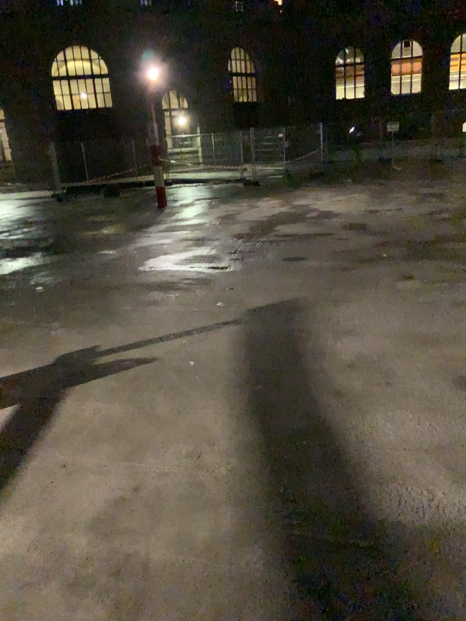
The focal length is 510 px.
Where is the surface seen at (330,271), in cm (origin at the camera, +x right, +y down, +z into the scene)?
(95, -31, 496)

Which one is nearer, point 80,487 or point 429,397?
point 80,487

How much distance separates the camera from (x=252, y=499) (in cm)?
188

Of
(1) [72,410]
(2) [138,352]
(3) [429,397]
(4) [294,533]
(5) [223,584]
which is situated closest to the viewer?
(5) [223,584]

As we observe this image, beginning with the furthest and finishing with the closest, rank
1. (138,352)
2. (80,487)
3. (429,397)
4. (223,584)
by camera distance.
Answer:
(138,352) > (429,397) > (80,487) > (223,584)

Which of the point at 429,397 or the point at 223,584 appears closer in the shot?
the point at 223,584

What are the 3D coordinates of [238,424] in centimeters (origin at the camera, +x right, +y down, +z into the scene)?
(3, 56, 238)

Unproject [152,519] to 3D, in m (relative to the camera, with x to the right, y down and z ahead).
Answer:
(-0.28, 0.77, 1.83)

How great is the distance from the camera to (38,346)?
139 inches

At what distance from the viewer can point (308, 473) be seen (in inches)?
78.9

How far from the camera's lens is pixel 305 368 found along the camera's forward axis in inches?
112

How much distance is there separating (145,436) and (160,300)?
84.8 inches

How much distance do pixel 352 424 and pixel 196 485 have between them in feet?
2.46

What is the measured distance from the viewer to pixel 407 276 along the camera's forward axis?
15.0 feet

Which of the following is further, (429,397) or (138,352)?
(138,352)

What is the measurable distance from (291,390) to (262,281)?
226 centimetres

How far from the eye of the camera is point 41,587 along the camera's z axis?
160 centimetres

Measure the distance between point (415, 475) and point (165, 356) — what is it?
169cm

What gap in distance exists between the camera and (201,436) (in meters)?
2.31

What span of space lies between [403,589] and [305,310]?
8.08 feet

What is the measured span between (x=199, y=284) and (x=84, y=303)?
3.49ft

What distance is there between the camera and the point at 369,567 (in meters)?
1.56

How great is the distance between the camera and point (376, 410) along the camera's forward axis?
7.78 feet
